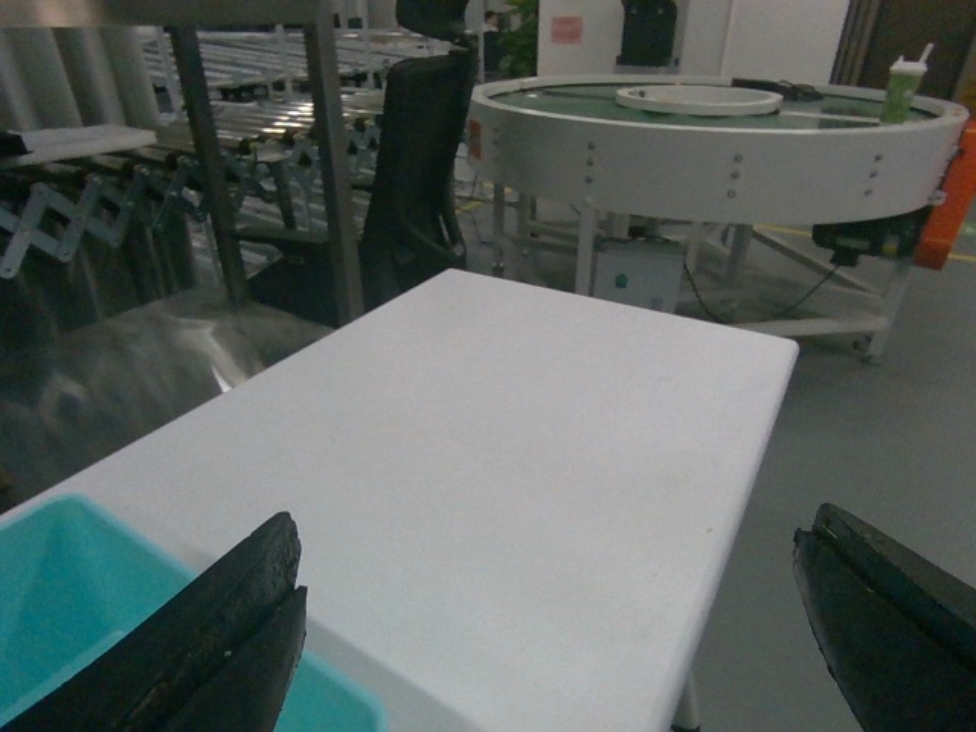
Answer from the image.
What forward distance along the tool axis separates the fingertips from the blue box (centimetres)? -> 16.8
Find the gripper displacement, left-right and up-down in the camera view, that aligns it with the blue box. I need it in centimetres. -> left: 24.4; down: 20.2
